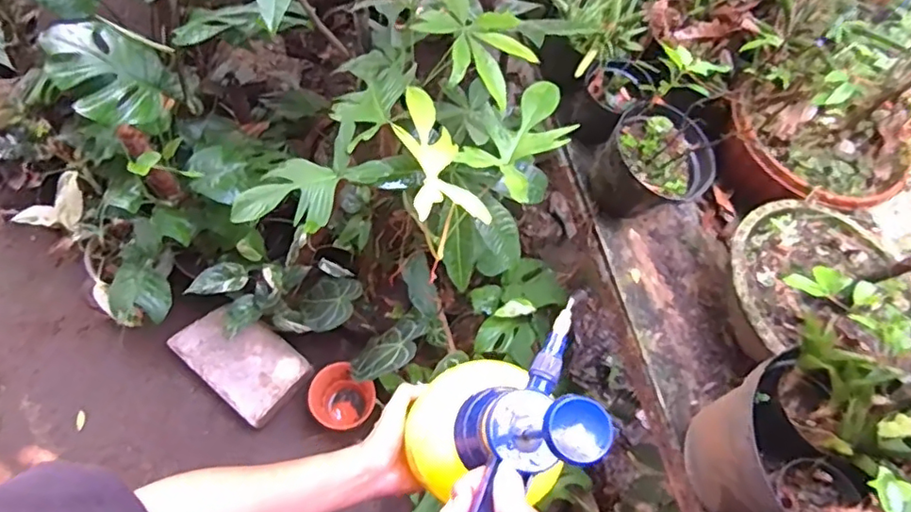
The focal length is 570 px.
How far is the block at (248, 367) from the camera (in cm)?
144.5
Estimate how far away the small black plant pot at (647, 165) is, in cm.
95.5
